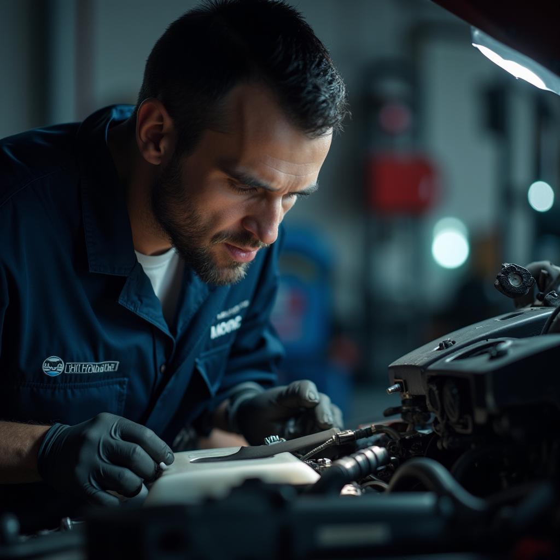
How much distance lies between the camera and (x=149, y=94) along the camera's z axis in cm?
118

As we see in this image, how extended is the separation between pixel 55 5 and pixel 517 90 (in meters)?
3.39

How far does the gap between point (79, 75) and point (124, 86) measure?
49 centimetres

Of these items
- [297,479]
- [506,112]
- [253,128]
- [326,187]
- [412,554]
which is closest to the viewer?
[412,554]

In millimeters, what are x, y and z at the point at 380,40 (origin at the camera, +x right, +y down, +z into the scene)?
(787, -1875, 5207)

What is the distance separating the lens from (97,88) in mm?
4086

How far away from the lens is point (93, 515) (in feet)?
1.63

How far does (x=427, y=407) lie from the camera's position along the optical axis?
2.69 ft

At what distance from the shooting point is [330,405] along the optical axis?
49.3 inches

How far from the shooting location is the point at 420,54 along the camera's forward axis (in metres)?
5.26

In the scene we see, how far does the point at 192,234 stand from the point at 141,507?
652 mm

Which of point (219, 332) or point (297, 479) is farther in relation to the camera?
point (219, 332)

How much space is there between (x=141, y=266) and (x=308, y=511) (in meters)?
0.74

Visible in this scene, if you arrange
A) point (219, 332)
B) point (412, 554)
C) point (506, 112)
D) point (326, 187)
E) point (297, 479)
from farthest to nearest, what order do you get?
point (326, 187) > point (506, 112) > point (219, 332) > point (297, 479) > point (412, 554)

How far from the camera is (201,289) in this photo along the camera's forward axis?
1.30 metres

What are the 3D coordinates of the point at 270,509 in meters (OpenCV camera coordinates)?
(-0.01, 0.17, 0.50)

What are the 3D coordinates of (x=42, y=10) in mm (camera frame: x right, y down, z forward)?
(-1245, -1417, 3488)

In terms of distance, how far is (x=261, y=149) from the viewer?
3.28 feet

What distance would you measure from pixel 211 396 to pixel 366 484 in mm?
624

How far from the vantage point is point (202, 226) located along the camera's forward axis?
1.11 meters

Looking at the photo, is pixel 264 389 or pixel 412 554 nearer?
pixel 412 554

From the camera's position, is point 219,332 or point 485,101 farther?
point 485,101

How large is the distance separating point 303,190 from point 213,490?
0.53 m
